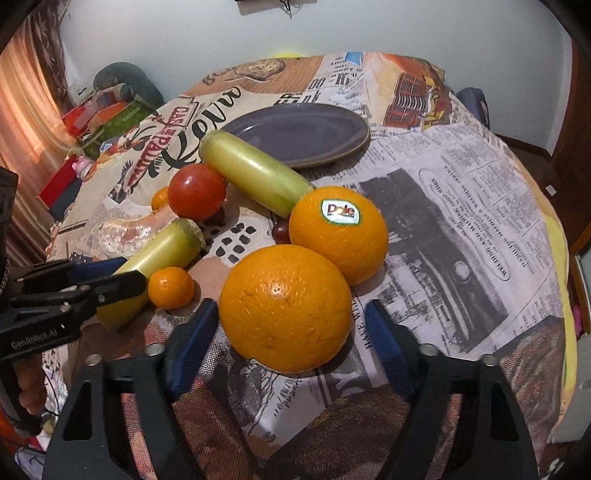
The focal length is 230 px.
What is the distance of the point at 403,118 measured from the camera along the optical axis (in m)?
0.267

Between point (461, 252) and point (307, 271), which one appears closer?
point (307, 271)

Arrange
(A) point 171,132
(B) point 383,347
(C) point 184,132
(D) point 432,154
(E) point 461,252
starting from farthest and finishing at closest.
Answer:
(A) point 171,132 > (C) point 184,132 > (D) point 432,154 > (E) point 461,252 > (B) point 383,347

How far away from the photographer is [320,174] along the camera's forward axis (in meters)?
0.215

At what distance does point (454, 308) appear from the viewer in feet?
0.389

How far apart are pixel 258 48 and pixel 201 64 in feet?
1.208

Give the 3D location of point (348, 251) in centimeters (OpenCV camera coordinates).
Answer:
(2.6, 0.6, 11.2)

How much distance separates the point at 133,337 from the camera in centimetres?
13.0

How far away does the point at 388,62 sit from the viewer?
37.5cm

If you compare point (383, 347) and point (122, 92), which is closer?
point (383, 347)

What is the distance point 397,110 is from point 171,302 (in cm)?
36.1

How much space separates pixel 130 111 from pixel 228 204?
1538mm

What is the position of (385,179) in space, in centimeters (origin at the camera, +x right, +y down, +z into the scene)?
(8.4, -5.6, 20.1)

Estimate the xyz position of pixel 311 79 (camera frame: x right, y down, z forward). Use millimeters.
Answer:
(36, -350, 418)

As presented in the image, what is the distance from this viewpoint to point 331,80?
1.253 feet

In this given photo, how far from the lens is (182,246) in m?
0.162

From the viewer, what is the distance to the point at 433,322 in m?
0.117

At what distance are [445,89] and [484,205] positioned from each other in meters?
0.377

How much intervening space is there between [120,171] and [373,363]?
0.436 metres

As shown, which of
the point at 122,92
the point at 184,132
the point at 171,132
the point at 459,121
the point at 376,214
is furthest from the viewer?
the point at 122,92

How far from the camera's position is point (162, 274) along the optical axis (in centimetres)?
13.6

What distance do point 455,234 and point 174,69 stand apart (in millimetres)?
1644

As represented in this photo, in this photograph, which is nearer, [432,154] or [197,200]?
[197,200]
